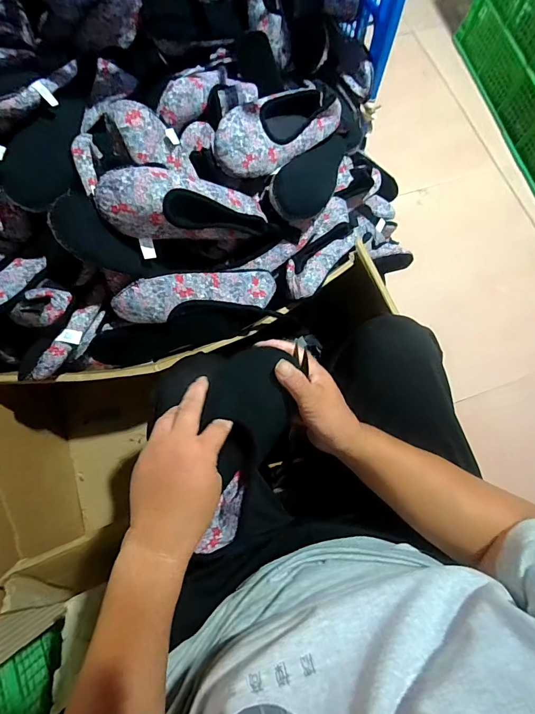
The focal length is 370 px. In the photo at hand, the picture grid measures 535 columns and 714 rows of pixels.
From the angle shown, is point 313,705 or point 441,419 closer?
point 313,705

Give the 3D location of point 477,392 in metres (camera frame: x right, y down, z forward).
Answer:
(0.678, 0.114, 1.211)

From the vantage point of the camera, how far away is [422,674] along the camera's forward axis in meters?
0.244

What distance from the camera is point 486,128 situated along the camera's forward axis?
3.969 feet

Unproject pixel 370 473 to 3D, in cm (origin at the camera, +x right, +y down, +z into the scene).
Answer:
(11.2, 12.6, 40.7)

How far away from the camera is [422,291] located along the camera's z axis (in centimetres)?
129.8

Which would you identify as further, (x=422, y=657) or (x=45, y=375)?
(x=45, y=375)

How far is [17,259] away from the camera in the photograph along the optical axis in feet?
2.005

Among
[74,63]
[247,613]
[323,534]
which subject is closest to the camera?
[247,613]

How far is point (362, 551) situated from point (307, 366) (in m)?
0.210

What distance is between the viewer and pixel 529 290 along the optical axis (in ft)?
3.532

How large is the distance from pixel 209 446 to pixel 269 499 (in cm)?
19.9

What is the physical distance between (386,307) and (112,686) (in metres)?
0.602

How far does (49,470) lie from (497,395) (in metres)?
1.238

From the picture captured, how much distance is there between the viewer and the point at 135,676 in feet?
0.946

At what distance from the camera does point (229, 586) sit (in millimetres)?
415

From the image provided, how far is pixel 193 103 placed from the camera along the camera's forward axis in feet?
1.901

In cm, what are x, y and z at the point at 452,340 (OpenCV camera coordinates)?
(62.1, -5.4, 125.7)

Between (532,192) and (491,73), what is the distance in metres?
0.472

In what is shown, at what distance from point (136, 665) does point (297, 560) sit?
17.8cm

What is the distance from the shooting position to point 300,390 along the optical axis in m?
0.383

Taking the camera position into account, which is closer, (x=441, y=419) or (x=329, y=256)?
(x=441, y=419)

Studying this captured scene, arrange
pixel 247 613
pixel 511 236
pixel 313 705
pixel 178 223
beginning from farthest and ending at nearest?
pixel 511 236 → pixel 178 223 → pixel 247 613 → pixel 313 705
